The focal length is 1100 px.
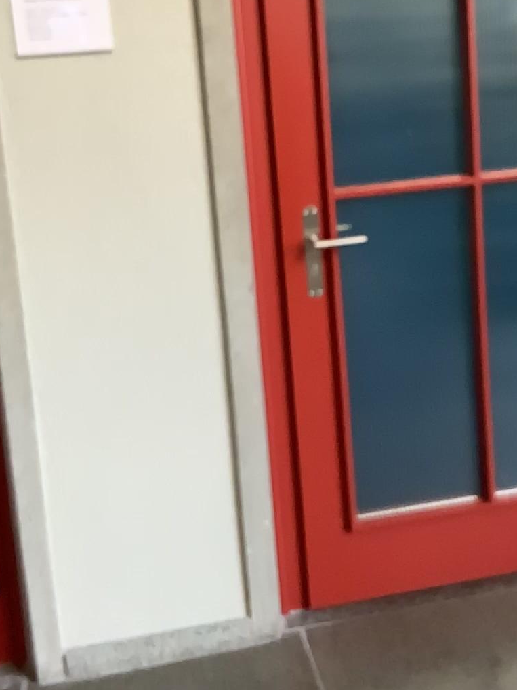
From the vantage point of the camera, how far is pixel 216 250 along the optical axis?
8.61 ft

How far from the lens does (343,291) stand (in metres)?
2.76

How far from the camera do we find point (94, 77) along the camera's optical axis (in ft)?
8.13

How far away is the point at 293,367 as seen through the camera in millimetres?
2814

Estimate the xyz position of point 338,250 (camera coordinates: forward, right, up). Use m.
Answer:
(2.73, 0.20, 0.24)

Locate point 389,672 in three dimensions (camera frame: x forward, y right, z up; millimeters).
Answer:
(2684, 312, -771)

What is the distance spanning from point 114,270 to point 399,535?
1063 mm

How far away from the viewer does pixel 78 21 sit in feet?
7.99

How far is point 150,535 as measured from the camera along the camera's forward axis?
110 inches

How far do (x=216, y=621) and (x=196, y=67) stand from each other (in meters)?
1.39

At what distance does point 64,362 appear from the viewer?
2649 millimetres

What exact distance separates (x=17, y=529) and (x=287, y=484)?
67cm

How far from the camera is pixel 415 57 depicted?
105 inches

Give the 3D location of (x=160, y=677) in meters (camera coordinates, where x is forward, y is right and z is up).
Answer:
(2.76, -0.23, -0.79)

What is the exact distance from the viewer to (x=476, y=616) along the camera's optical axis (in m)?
2.88
